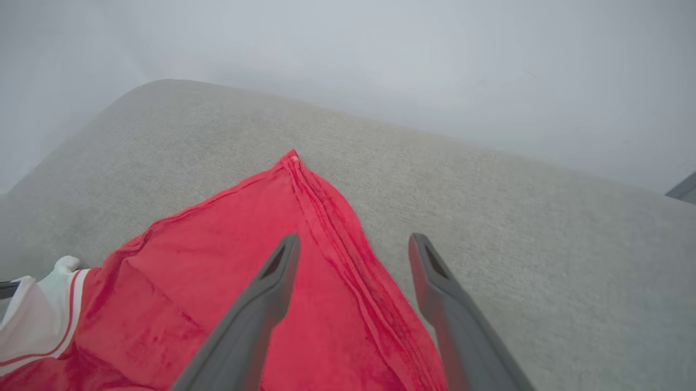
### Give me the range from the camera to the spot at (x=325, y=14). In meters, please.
0.447

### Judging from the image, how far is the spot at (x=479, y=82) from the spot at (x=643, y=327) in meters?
0.365

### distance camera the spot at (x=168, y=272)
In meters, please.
0.273

